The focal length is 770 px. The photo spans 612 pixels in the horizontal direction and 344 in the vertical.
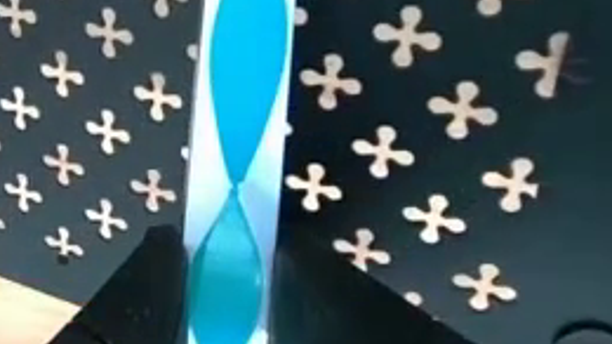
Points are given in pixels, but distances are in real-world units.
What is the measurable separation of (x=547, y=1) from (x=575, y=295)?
0.122ft

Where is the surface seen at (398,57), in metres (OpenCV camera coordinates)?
(0.010, -0.013, 0.091)

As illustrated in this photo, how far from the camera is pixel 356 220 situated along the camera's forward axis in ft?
0.339

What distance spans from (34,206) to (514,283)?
0.073 m

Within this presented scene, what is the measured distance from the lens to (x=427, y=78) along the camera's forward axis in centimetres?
9.2

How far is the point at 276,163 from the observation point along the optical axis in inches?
3.62

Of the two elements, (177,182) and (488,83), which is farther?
(177,182)

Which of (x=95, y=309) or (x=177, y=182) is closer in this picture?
(x=95, y=309)

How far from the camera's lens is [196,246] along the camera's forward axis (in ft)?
0.311

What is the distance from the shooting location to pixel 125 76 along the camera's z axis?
105 millimetres

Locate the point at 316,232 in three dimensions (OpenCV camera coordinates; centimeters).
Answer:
(0.1, 0.8, 10.5)

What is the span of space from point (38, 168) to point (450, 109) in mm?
64

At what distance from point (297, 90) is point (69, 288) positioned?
60 millimetres

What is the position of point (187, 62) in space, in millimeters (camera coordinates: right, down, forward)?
(-16, -15, 102)

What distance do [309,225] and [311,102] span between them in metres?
0.018

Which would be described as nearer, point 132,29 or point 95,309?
point 95,309

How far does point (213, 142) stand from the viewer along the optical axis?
0.090 m

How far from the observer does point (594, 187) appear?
9.4cm

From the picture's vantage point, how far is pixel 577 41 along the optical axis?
8.6 centimetres

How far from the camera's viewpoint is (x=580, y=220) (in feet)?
0.315
